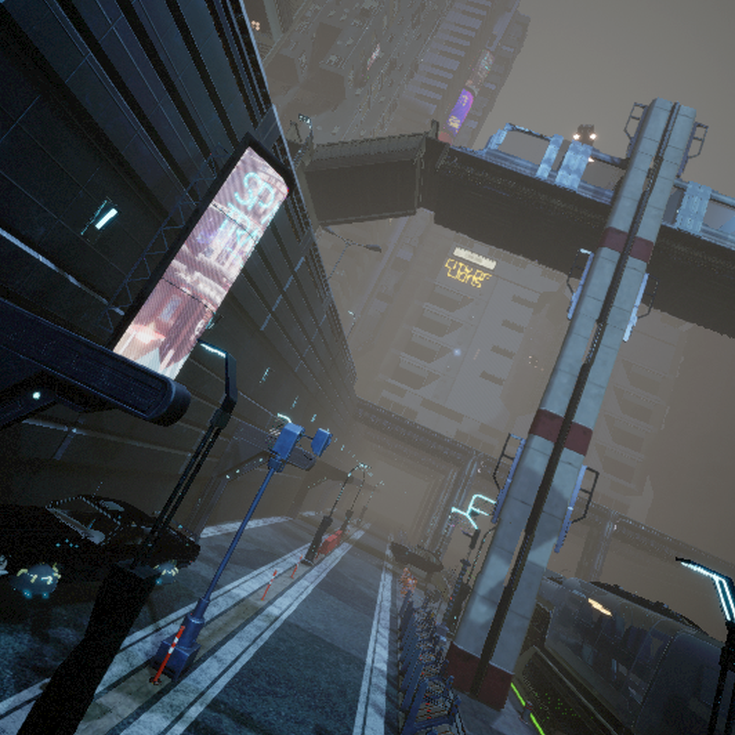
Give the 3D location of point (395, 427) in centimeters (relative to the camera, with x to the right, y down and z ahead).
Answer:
(293, 596, 4366)

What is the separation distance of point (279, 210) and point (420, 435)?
106 ft

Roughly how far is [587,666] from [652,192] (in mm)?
19336

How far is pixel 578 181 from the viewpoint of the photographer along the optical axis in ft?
69.2

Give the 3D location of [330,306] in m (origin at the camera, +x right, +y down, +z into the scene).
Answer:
(-2.04, -3.56, 25.81)

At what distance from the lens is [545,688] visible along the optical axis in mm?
15171

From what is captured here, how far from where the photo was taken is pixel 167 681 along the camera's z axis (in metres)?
8.47

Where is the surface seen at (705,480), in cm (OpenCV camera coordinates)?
(5436, 1809, 6769)

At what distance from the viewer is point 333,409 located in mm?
35721

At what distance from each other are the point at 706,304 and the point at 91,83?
1038 inches

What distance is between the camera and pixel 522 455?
1668 cm

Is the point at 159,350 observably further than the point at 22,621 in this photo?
Yes

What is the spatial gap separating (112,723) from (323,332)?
19614 mm

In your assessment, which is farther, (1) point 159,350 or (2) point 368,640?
(2) point 368,640

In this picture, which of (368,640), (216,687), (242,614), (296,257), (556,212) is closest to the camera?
(216,687)

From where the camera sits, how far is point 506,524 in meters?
15.9

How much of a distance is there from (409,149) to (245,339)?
13.6 m

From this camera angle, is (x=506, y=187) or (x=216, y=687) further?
(x=506, y=187)

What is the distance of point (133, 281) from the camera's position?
10.7 metres

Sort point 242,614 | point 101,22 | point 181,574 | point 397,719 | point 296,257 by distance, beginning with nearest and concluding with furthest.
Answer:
point 101,22, point 397,719, point 242,614, point 181,574, point 296,257

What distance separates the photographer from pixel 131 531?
1100 cm

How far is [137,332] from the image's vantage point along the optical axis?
1128 centimetres

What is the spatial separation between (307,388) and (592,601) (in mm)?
17792
